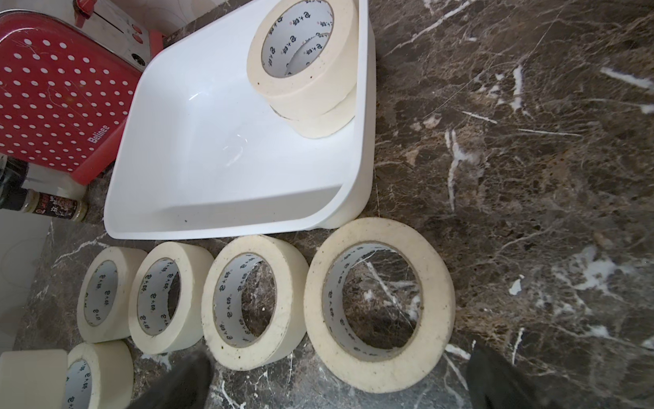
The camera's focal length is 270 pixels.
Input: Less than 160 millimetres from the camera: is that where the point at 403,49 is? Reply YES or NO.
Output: NO
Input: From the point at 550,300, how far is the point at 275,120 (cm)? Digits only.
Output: 31.9
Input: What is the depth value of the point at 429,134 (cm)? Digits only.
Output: 24.6
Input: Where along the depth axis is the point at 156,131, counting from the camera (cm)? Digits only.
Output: 40.8
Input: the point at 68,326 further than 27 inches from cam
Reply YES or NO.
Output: NO
